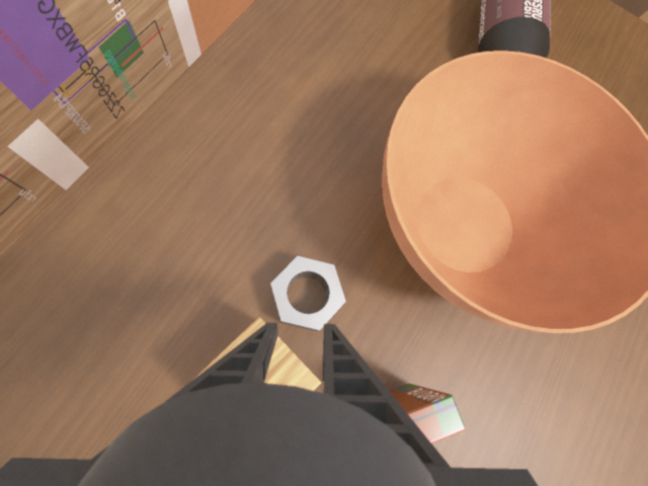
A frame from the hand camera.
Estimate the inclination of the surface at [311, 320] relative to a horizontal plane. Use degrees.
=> 0
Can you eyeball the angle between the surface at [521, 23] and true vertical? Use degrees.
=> 72
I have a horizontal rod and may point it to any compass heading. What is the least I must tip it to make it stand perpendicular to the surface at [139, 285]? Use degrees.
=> 90
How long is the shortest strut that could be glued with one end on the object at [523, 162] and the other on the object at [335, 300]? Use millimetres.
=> 40
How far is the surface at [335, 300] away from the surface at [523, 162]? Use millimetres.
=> 158
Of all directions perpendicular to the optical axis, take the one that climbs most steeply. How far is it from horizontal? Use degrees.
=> 17
